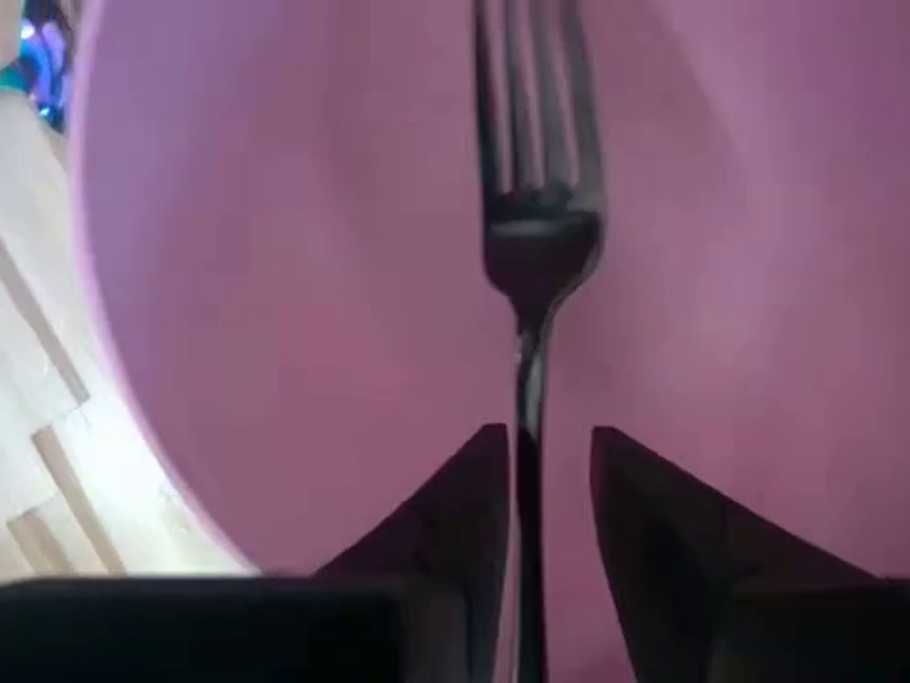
### Would the left-right distance between the spoon located at 38,74 and the dark fork located at 543,205 start shrinking if the spoon located at 38,74 rolled toward the left of the picture?
no

### If you read the photo like a line of Hebrew text, does the spoon located at 38,74 come after or before the middle?
after

### If the image is covered over from the top downward, is the dark fork located at 543,205 hidden before the spoon located at 38,74?
no

